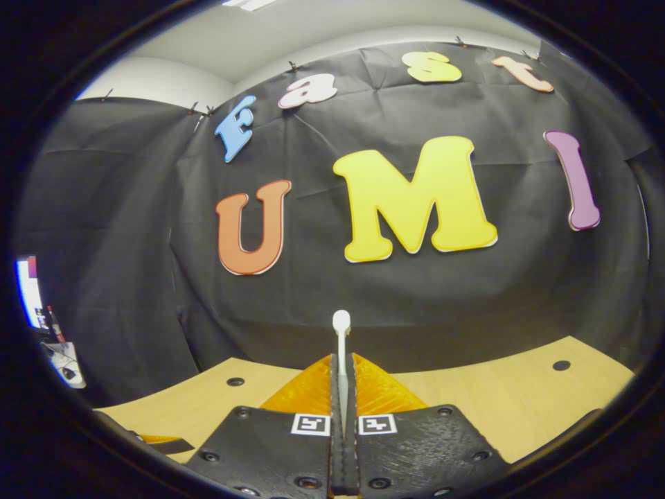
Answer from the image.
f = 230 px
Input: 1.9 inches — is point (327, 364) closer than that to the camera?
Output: No
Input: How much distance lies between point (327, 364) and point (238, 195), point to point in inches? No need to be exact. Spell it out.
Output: Twenty-eight inches
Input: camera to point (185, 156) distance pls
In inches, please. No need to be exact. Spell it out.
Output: Thirty-three inches
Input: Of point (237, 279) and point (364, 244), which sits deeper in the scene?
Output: Point (237, 279)
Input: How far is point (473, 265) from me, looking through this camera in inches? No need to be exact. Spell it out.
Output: Sixteen inches
